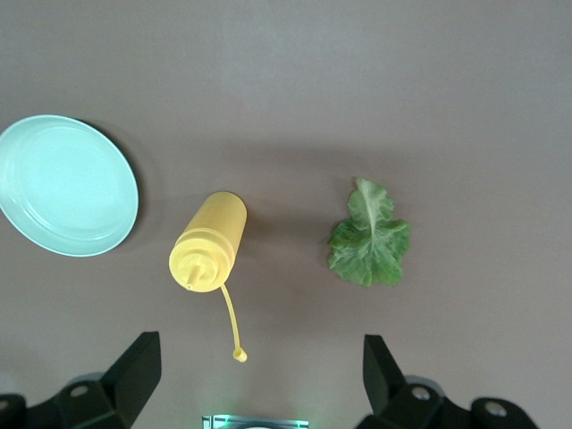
Operator: A helper must lay a rope straight from the camera to one object. Which requires the shortest rope, the lettuce or the yellow squeeze bottle seen at (203,255)?
Robot: The yellow squeeze bottle.
Operator: If you number the objects in this photo along a horizontal line so that the yellow squeeze bottle seen at (203,255) gets a smaller number than the lettuce, do you start counting from the left or right?
Robot: Left.
Operator: Suppose you skip the yellow squeeze bottle seen at (203,255) except when it is farther from the camera than the lettuce. Do you skip the yellow squeeze bottle seen at (203,255)?
Robot: Yes.
Operator: To approach the lettuce from the side facing the yellow squeeze bottle seen at (203,255), do I come in from the left or right, in the camera view?
Robot: Left.
